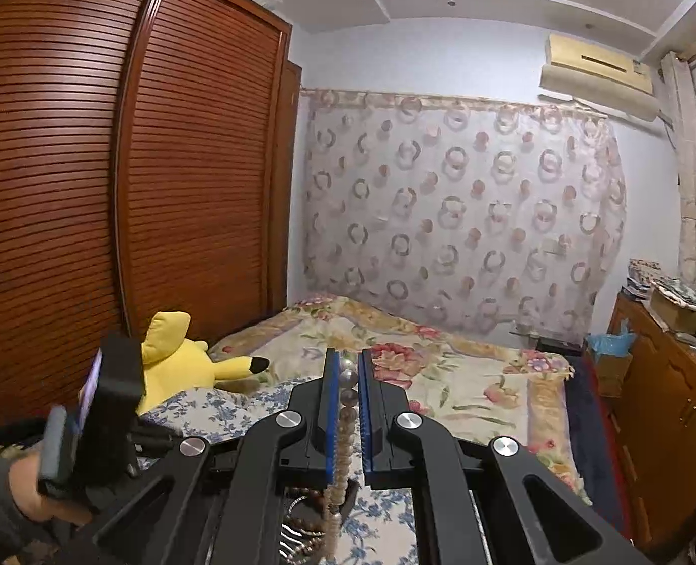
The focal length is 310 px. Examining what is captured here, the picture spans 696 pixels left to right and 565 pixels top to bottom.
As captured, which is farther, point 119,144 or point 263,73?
point 263,73

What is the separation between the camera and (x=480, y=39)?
150.4cm

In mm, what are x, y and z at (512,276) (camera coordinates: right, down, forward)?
(1069, -40, 1825)

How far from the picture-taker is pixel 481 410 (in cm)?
88.2

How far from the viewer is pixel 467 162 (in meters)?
1.786

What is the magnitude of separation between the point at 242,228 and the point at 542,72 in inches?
75.99

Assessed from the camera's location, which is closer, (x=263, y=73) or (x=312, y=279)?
(x=263, y=73)

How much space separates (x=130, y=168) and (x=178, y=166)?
0.191m

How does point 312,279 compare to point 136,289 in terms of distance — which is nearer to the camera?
point 136,289

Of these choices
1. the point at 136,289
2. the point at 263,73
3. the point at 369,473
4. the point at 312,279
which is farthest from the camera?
the point at 312,279

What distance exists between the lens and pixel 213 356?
0.953 meters

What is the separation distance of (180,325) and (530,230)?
75.79 inches

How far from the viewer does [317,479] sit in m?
0.063

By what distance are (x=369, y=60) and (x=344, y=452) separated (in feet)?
8.060

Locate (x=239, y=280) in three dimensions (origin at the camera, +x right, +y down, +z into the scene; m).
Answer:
(-0.462, -0.009, 1.272)

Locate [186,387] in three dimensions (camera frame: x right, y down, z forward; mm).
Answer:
(-394, 256, 655)

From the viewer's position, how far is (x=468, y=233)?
1.895 m

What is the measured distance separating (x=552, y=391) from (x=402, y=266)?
1.366m

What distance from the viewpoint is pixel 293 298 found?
255.3cm

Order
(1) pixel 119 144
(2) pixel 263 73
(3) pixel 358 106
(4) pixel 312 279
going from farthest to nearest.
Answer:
(4) pixel 312 279
(3) pixel 358 106
(2) pixel 263 73
(1) pixel 119 144

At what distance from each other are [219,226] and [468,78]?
1.810 meters

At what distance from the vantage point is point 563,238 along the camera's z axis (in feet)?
5.264

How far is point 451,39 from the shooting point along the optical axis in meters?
1.590
